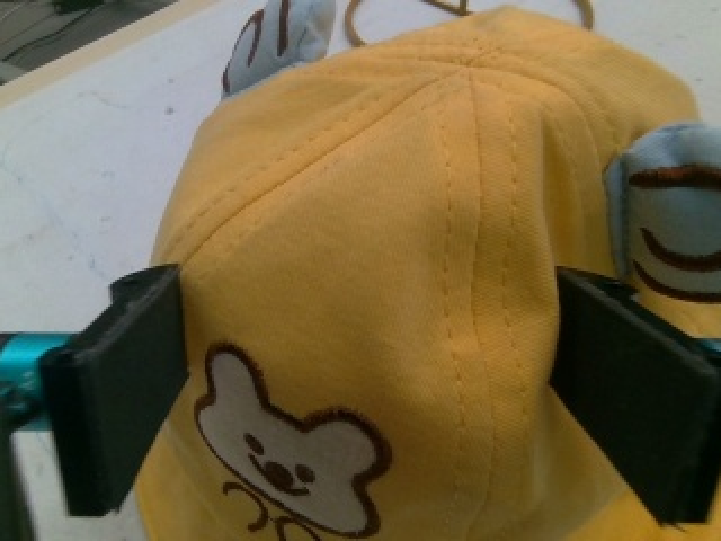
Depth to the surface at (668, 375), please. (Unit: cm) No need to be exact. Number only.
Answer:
7
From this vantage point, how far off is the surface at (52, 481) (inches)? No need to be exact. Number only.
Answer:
6
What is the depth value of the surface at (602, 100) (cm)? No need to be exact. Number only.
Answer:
9
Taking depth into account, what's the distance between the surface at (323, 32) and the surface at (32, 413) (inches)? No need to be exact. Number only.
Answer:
4
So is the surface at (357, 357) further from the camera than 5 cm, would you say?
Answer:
yes
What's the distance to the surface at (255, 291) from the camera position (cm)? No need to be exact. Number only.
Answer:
8
